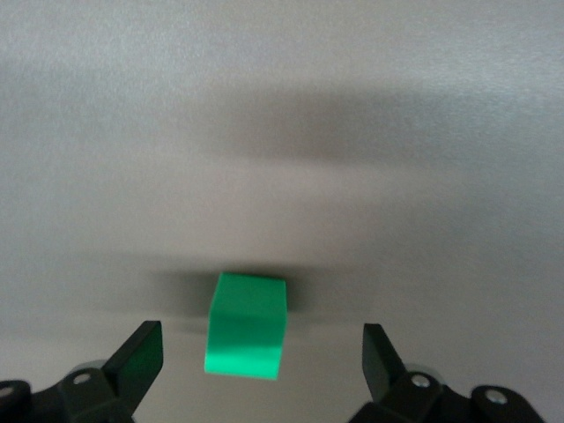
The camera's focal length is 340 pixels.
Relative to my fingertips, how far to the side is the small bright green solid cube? left 0.5 cm
